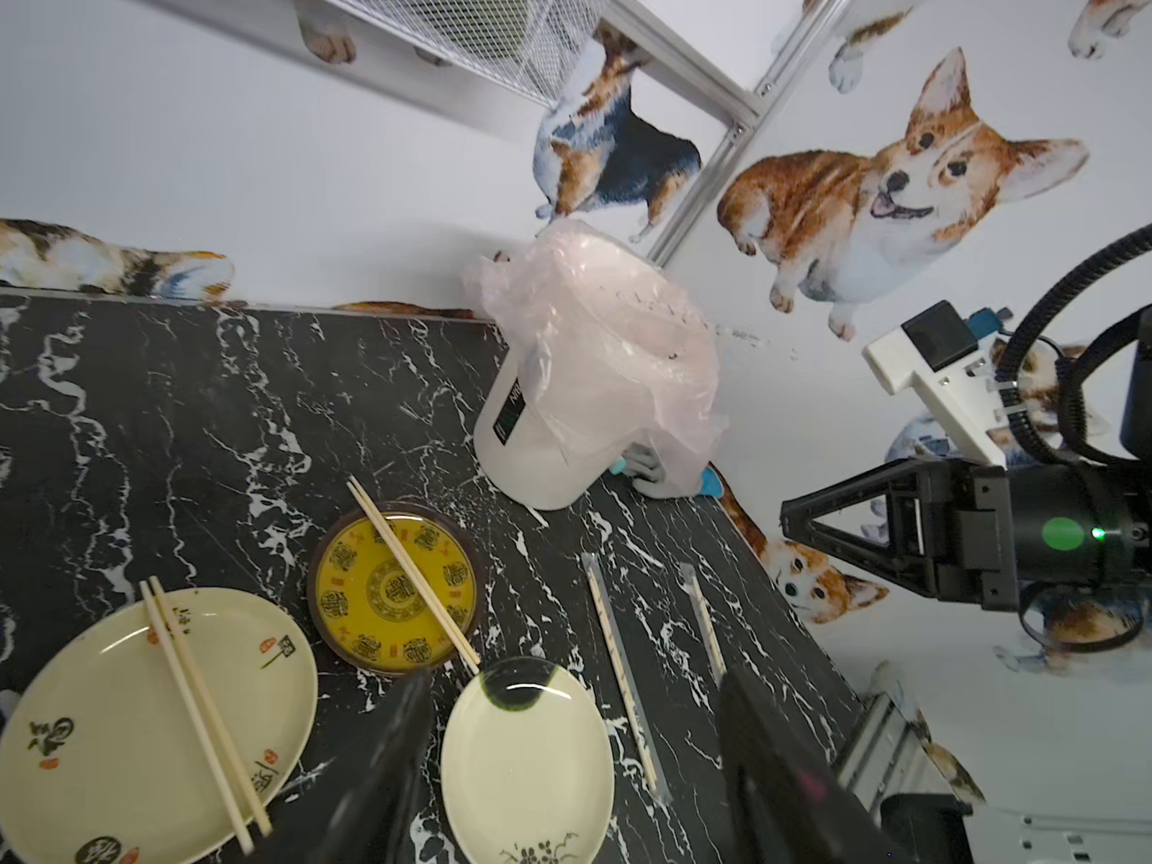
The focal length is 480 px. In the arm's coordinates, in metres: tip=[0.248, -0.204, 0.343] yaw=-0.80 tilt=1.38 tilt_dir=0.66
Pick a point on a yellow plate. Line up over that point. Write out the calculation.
Yellow plate: at (379, 628)
Where the gripper would land: below the image
Error right in the image ≈ -0.001 m
Error up in the image ≈ 0.160 m
Image right, in the arm's axes = (cos(yaw), sin(yaw)) = (cos(-0.80), sin(-0.80)) = (0.697, -0.717)
Image up, in the arm's axes = (-sin(yaw), cos(yaw)) = (0.717, 0.697)
Move = error right * image right + error up * image up = -0.001 * (0.697, -0.717) + 0.160 * (0.717, 0.697) = (0.114, 0.112) m
Goal = tip + move = (0.248, -0.204) + (0.114, 0.112) = (0.362, -0.092) m
Length of the move = sqrt(0.114^2 + 0.112^2) = 0.160 m
Lined up before the move (within 0.02 m)? 0.160 >= 0.02, so no
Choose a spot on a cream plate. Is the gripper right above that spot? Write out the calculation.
Cream plate: at (106, 793)
Where the gripper would land: below the image
Error right in the image ≈ -0.114 m
Error up in the image ≈ 0.041 m
Image right, in the arm's axes = (cos(yaw), sin(yaw)) = (cos(-0.80), sin(-0.80)) = (0.697, -0.717)
Image up, in the arm's axes = (-sin(yaw), cos(yaw)) = (0.717, 0.697)
Move = error right * image right + error up * image up = -0.114 * (0.697, -0.717) + 0.041 * (0.717, 0.697) = (-0.050, 0.110) m
Goal = tip + move = (0.248, -0.204) + (-0.050, 0.110) = (0.198, -0.094) m
Length of the move = sqrt((-0.050)^2 + 0.110^2) = 0.121 m
Lined up (within 0.02 m)? 0.121 >= 0.02, so no
